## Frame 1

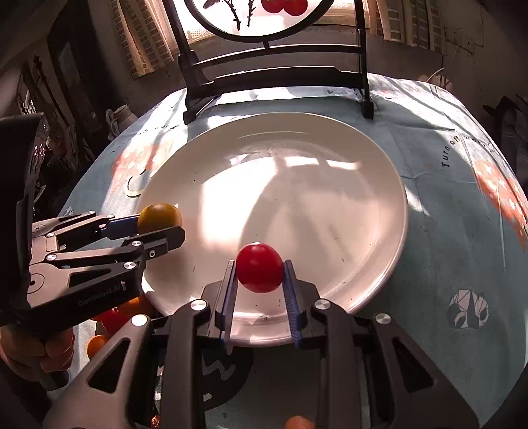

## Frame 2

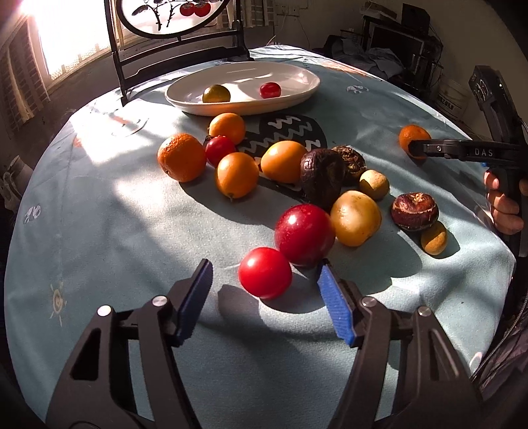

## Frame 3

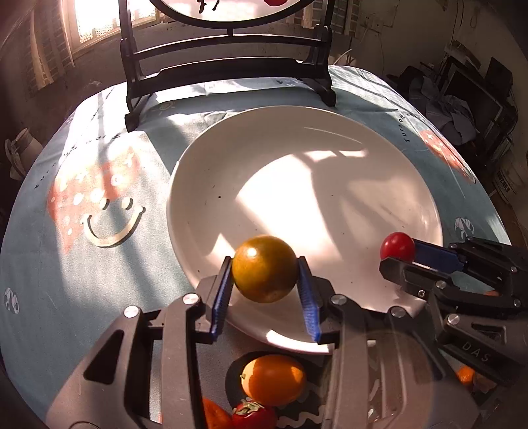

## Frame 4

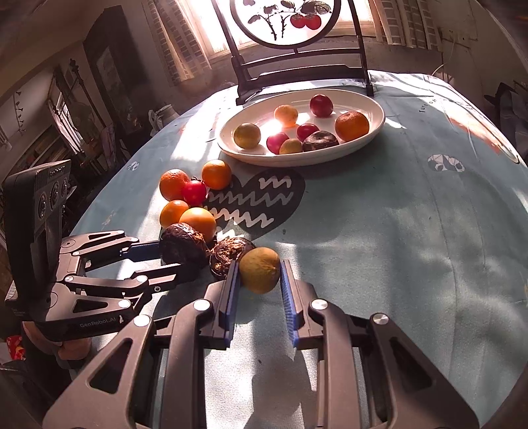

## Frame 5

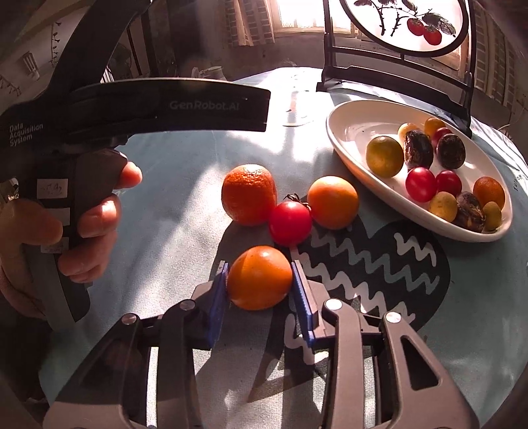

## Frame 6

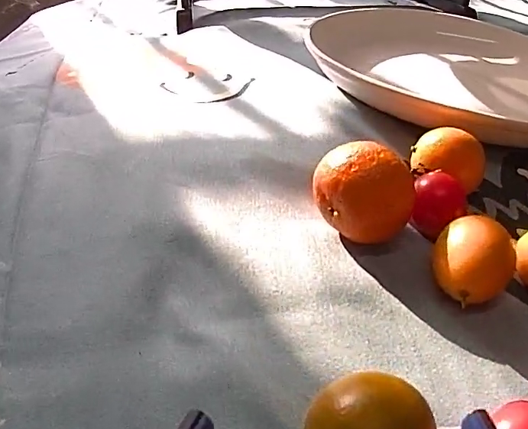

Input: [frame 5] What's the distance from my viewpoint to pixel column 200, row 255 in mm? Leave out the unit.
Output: 149
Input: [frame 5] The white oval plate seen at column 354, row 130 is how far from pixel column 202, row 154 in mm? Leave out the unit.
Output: 198
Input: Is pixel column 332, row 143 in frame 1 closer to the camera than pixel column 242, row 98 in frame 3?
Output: yes
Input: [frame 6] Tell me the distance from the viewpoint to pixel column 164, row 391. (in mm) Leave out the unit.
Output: 156
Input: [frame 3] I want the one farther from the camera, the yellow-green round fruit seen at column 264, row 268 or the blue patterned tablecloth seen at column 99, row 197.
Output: blue patterned tablecloth
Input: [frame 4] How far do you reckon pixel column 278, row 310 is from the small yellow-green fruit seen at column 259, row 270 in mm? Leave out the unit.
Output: 49
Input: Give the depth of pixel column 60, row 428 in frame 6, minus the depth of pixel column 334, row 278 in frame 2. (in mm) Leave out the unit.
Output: 51
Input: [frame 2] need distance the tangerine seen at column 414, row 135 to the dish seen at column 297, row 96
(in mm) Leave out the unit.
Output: 152
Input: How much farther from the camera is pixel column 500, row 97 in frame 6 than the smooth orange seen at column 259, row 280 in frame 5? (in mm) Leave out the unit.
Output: 236
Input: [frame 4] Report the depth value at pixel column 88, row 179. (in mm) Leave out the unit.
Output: 2379
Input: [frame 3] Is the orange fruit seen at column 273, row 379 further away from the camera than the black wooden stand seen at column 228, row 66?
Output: no
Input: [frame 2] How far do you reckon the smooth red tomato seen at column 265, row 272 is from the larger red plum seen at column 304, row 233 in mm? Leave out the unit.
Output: 31
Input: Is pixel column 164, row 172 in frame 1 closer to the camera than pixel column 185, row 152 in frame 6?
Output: yes
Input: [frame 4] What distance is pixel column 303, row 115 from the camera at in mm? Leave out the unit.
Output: 328
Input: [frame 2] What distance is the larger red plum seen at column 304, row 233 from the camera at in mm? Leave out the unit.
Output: 113
